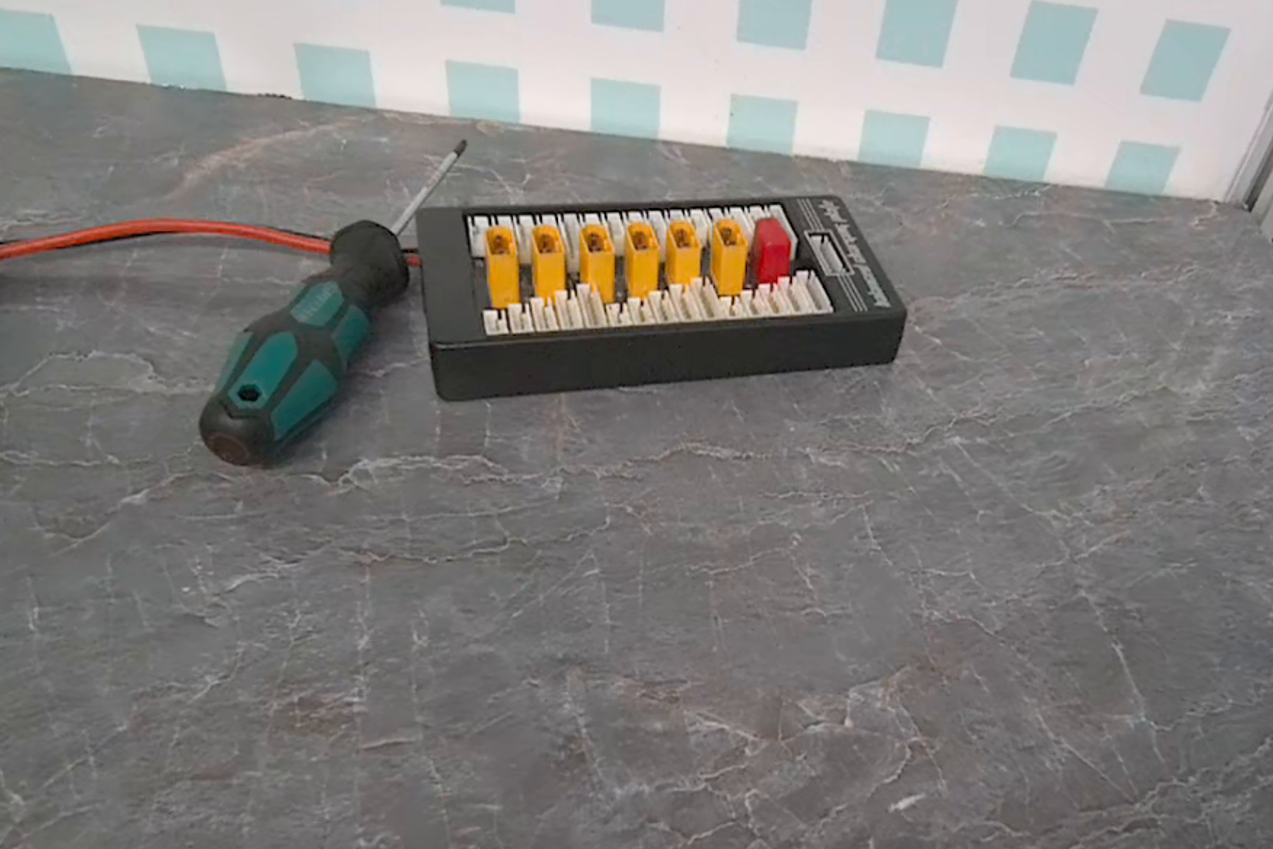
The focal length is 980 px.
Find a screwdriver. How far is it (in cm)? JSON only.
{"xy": [292, 352], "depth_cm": 25.2}
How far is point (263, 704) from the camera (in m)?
0.213
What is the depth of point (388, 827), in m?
0.199
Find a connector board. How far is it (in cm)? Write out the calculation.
Location: (737, 285)
Opposite edges: (425, 305), (879, 267)
Apparent span = √((879 − 425)² + (305 − 267)²) = 456 px
Actual span ≈ 14.5 cm
Distance = focal length × actual span / apparent span = 980 × 14.5 / 456 = 31.2 cm
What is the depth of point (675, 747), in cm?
22.1
